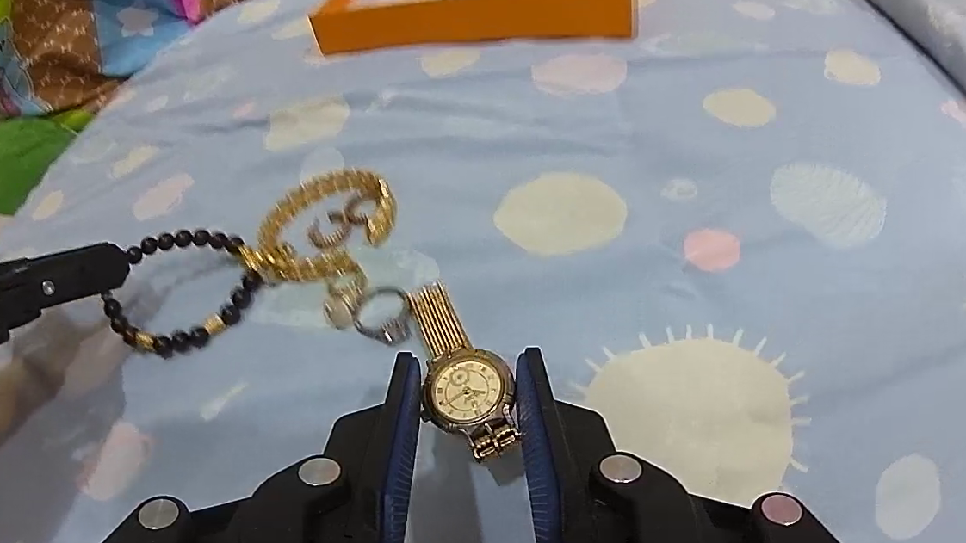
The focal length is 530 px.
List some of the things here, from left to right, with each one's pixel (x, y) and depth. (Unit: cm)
1. black bead bracelet: [182, 341]; 18.7 cm
2. gold bracelet: [374, 207]; 21.7 cm
3. silver ring: [394, 330]; 17.1 cm

